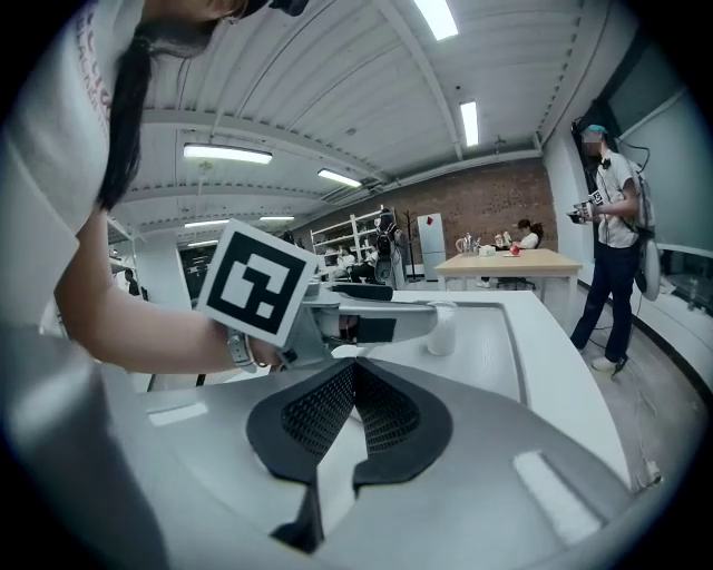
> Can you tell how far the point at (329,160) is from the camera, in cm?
250.8
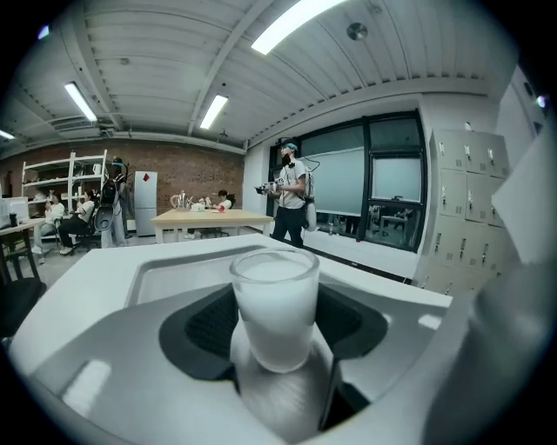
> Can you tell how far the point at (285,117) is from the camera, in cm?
217.1
